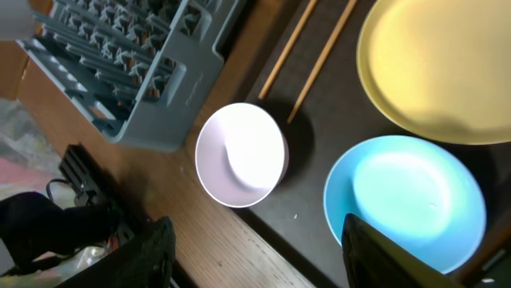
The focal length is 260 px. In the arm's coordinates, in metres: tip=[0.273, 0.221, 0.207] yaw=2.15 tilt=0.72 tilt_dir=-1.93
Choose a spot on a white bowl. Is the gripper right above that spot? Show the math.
White bowl: at (242, 156)
Going straight down, the gripper lands at: (341, 200)
Offset right in the image ≈ -0.127 m
Offset up in the image ≈ 0.051 m
Image right, in the arm's axes = (cos(yaw), sin(yaw)) = (cos(2.15), sin(2.15)) = (-0.547, 0.837)
Image up, in the arm's axes = (-sin(yaw), cos(yaw)) = (-0.837, -0.547)
Move = offset right × image right + offset up × image up = -0.127 × (-0.547, 0.837) + 0.051 × (-0.837, -0.547) = (0.027, -0.134) m
New position = tip + move = (0.273, 0.221) + (0.027, -0.134) = (0.300, 0.087) m
Length of the move = √(0.027² + (-0.134)²) = 0.137 m
Lined up (within 0.02 m)? 0.137 ≥ 0.02, so no
